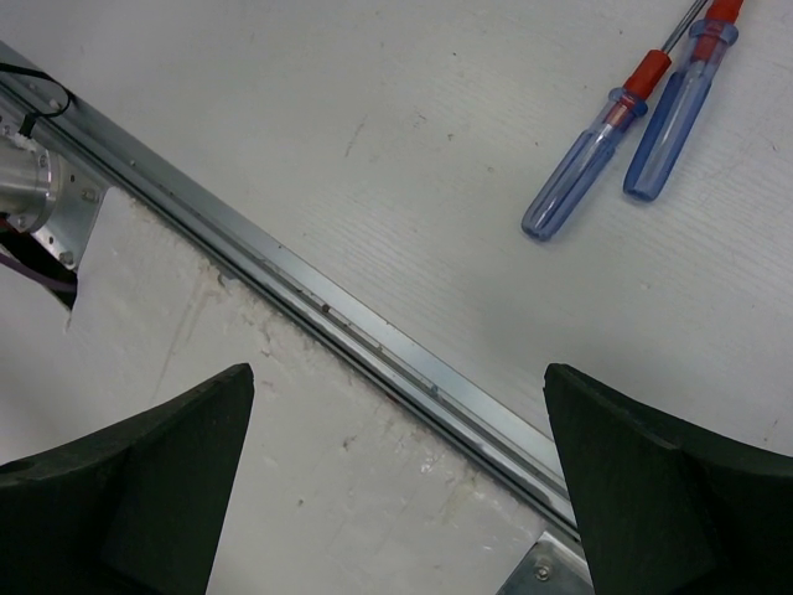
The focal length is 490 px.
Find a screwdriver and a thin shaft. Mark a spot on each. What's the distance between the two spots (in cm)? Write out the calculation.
Screwdriver: at (592, 149), depth: about 23.7 cm
Thin shaft: at (673, 37), depth: about 23.1 cm
Gap in the image plane: about 6.3 cm
Depth gap = 23.7 - 23.1 = 0.6 cm
Total distance = sqrt(gap in the image plane^2 + depth gap^2) = sqrt(6.3^2 + 0.6^2) = 6.3 cm
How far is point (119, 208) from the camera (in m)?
0.391
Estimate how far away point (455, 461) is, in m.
0.283
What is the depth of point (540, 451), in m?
0.268
